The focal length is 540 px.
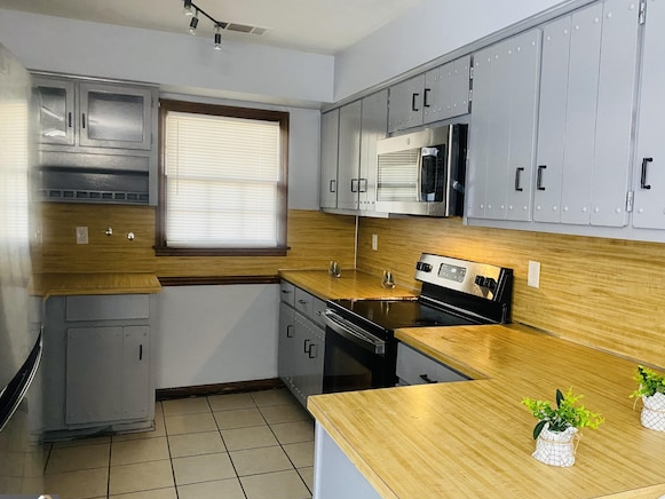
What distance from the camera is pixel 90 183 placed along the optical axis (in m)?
3.59

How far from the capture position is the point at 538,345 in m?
2.26

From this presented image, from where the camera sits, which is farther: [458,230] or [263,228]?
[263,228]

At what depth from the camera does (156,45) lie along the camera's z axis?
3595mm

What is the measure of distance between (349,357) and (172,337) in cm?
175

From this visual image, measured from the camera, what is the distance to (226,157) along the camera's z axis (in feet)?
13.5

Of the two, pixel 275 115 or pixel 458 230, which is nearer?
pixel 458 230

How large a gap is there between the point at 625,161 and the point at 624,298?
0.64 m

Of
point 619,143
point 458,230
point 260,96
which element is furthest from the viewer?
point 260,96

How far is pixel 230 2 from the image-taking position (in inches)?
118

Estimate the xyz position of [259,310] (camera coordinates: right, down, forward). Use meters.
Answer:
(-0.58, 0.48, 4.26)

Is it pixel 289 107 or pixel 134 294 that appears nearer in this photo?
pixel 134 294

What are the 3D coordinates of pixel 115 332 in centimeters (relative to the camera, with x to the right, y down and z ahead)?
(-135, 51, 337)

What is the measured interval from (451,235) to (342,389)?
1.10 meters

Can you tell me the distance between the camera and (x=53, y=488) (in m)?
2.76

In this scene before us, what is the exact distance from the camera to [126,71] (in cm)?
355

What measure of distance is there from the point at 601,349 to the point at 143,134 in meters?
3.00

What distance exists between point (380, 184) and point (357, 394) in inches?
71.2

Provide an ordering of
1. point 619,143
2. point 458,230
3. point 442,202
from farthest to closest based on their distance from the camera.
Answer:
1. point 458,230
2. point 442,202
3. point 619,143

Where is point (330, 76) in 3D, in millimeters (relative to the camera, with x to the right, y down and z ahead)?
(-16, -1295, 4019)

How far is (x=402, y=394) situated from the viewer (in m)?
1.66

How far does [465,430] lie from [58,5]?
3.24 m

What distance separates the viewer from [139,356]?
11.2ft
